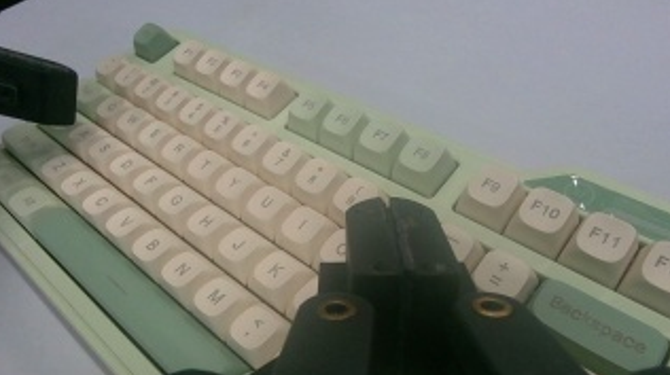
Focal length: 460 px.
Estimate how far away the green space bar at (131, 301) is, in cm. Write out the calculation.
True span ≈ 1.8 cm
Edges: (114, 321), (151, 280)
Span in the image = √((151 - 114)² + (321 - 280)²) = 55 px
Depth = focal length · true span / span in the image = 460 · 1.8 / 55 = 15.1 cm
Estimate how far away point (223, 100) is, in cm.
21.9
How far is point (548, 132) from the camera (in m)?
0.220
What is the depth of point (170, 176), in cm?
19.2
